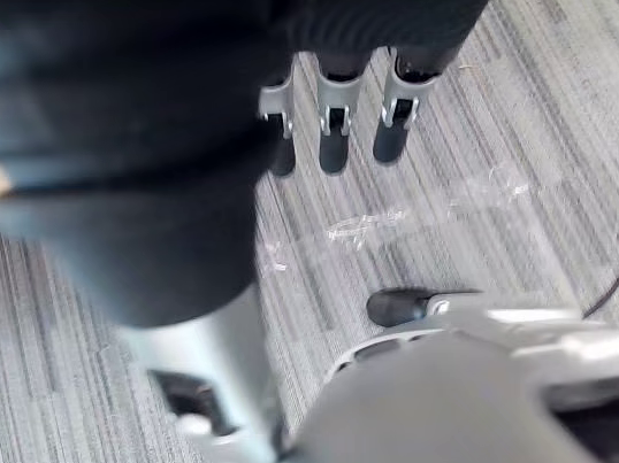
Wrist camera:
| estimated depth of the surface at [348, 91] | 13.7 cm. |
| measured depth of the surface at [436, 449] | 11.6 cm. |
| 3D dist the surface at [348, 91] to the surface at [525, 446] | 14.0 cm. |
